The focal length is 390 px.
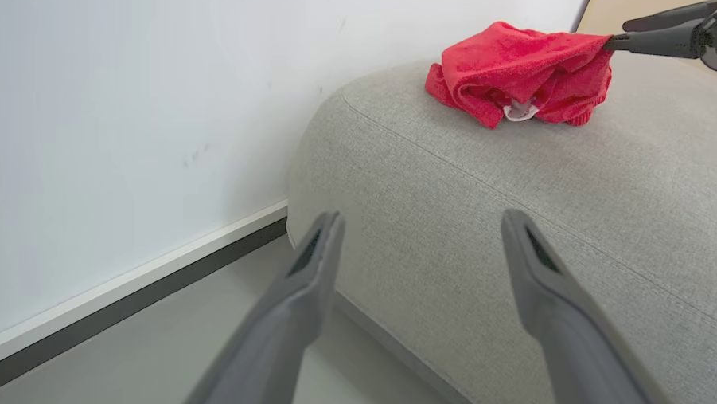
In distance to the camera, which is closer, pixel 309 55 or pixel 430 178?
pixel 430 178

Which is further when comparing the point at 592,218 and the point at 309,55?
the point at 309,55

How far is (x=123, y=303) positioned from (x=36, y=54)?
0.32 m

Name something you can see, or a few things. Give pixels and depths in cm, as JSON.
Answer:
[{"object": "seat", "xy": [578, 222], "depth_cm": 30.6}]

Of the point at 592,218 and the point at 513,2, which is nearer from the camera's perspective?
the point at 592,218

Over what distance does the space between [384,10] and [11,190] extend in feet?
1.69

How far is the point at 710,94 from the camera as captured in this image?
572 mm

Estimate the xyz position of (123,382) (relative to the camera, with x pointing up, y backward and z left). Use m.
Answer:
(-0.210, -0.484, 0.271)

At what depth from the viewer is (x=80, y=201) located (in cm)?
43.3

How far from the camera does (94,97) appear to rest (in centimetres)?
38.8

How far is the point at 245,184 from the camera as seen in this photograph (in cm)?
59.5

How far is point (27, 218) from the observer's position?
0.40 metres

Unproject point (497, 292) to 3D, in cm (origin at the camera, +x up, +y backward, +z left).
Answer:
(-8.1, -33.2, -12.3)

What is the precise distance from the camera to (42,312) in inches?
18.29

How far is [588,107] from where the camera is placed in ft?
1.22

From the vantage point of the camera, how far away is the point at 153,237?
523 mm

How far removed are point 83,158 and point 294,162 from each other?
0.678ft

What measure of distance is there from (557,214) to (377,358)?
1.134 ft
